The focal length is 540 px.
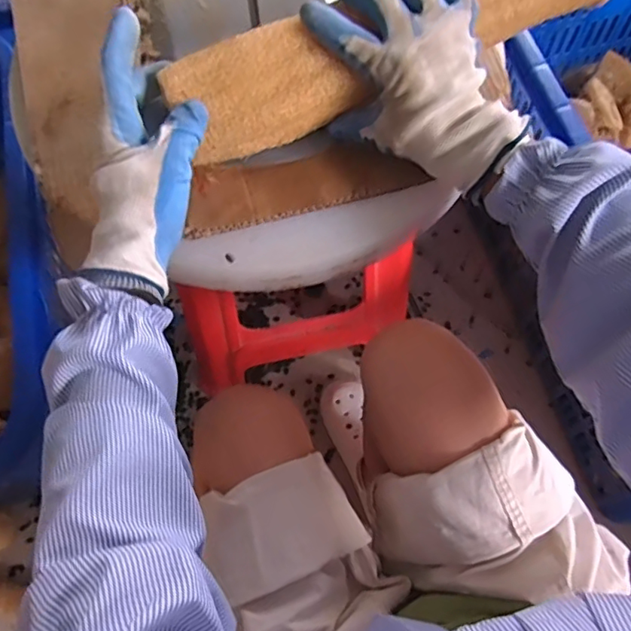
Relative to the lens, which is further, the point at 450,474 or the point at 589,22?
the point at 589,22

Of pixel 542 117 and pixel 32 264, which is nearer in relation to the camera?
pixel 32 264

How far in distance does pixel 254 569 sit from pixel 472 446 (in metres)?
0.196

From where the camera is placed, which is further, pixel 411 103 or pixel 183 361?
pixel 183 361

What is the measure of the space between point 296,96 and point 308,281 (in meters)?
0.146

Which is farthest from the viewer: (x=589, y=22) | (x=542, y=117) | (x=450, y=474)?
(x=589, y=22)

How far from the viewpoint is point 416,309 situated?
0.988 m

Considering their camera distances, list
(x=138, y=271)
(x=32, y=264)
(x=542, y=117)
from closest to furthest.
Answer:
(x=138, y=271) < (x=32, y=264) < (x=542, y=117)

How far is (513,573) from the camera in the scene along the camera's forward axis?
1.323 feet

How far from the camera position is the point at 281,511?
42.4cm

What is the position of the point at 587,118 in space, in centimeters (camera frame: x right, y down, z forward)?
(37.0, -26.3, 77.8)

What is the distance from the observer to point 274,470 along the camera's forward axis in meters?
0.437

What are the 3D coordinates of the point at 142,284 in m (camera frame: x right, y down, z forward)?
(-0.117, -0.020, 0.371)

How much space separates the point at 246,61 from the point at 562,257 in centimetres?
27.1

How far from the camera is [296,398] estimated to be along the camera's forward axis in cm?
93.0

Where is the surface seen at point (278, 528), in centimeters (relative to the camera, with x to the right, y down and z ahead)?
(-2.9, 17.2, 41.8)

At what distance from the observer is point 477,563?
412mm

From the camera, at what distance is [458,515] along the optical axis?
1.358 feet

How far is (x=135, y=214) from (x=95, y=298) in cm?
6.7

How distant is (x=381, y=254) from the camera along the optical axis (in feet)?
1.610

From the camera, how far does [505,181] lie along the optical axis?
396 millimetres

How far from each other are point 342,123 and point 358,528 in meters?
0.344

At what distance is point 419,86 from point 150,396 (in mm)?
288
